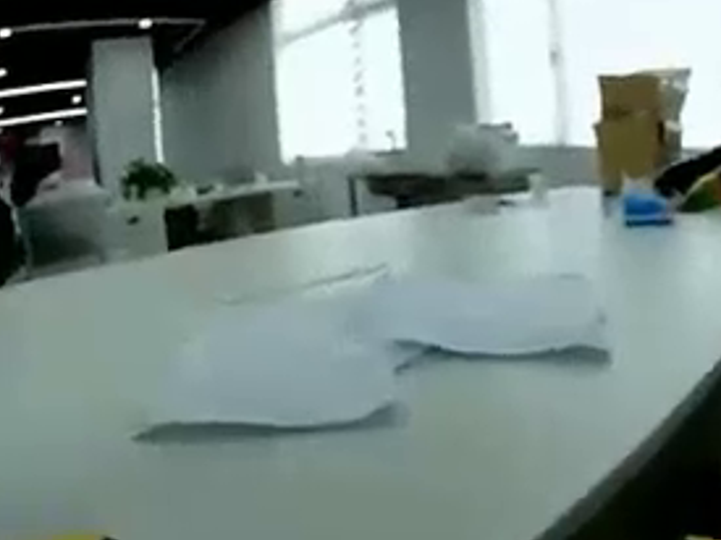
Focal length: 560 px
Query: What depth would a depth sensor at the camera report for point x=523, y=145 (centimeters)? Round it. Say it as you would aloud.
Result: three hundred seven centimetres
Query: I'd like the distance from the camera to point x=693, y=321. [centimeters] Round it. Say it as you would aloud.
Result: fifty-two centimetres
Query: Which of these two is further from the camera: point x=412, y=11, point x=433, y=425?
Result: point x=412, y=11
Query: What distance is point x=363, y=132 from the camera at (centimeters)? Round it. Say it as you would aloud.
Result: four hundred nineteen centimetres
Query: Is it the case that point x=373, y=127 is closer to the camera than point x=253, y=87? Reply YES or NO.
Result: YES
